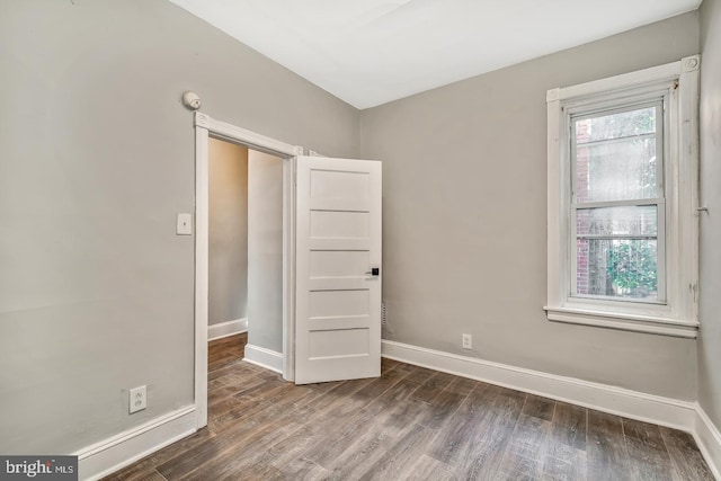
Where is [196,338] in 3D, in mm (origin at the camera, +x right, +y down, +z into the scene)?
(-1080, 646, 2027)

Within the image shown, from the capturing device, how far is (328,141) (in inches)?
122

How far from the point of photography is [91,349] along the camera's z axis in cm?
160

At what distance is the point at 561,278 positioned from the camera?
2.43 m

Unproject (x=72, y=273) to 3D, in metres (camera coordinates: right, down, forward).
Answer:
(-1.43, 0.16, 1.53)

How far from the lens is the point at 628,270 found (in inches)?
89.2

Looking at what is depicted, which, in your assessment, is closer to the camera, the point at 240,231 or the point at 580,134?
the point at 580,134

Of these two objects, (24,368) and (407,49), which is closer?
(24,368)

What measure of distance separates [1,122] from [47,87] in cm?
26

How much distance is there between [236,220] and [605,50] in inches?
165

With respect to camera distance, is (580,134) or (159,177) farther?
(580,134)

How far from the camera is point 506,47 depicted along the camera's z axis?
240cm

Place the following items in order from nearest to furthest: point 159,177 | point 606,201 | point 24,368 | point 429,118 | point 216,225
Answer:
point 24,368
point 159,177
point 606,201
point 429,118
point 216,225

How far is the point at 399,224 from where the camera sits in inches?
127

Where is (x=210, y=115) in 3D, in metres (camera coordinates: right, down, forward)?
(-1.02, -0.85, 2.09)

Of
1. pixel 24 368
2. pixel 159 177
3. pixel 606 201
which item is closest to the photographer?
pixel 24 368

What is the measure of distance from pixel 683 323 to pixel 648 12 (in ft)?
6.68

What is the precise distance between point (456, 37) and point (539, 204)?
143 centimetres

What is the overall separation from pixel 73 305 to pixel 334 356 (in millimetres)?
1862

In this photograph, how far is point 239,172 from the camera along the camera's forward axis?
4.25 metres

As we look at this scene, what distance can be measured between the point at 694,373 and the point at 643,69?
6.76 ft

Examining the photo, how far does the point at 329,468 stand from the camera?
1.67m

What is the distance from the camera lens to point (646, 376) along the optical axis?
6.96 ft
